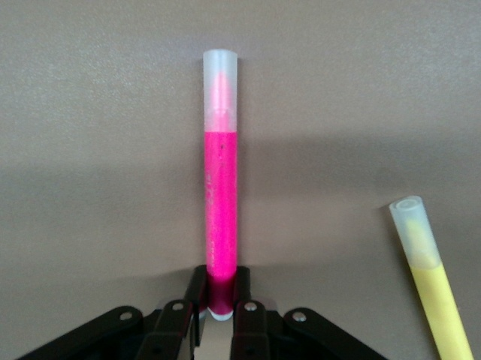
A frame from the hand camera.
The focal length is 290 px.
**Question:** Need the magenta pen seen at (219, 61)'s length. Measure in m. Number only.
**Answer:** 0.129

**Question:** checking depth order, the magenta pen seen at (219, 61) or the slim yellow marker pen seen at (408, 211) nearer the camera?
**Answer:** magenta pen

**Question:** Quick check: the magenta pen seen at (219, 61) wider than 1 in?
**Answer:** no

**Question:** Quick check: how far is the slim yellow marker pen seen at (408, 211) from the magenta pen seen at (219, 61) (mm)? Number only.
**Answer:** 117

